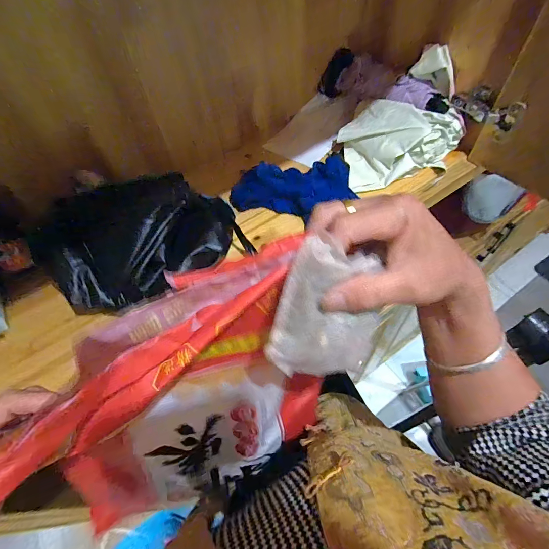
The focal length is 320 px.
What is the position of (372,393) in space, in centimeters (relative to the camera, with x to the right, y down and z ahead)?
(52.9, 63.7, 169.6)

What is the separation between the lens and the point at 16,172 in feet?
1.420

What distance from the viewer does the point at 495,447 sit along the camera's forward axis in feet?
0.831

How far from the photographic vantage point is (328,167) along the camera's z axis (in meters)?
0.541

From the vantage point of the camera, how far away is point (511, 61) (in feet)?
1.460

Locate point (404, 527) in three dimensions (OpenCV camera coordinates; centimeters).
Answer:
(7.5, 14.6, 18.2)

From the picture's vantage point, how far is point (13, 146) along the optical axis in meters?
0.422

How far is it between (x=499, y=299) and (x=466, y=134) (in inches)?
83.81

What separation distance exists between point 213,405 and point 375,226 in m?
0.218

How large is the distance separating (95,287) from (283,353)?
0.294 m

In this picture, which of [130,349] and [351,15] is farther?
[351,15]

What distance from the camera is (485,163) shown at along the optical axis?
1.788 feet

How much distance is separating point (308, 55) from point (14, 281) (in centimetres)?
63.1

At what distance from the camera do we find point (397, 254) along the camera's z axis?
207mm

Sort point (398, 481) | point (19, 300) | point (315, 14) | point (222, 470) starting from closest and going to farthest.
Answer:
point (398, 481) → point (222, 470) → point (19, 300) → point (315, 14)

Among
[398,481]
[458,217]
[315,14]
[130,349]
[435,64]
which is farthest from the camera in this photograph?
[458,217]

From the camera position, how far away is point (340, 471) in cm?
22.2

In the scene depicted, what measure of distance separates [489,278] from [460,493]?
7.871 feet

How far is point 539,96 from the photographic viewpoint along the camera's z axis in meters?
0.427

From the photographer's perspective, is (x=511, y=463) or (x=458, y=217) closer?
(x=511, y=463)

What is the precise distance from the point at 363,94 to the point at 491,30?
0.203 metres

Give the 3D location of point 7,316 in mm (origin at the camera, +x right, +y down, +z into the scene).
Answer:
(-363, 57, 429)

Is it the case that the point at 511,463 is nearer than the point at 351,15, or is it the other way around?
the point at 511,463
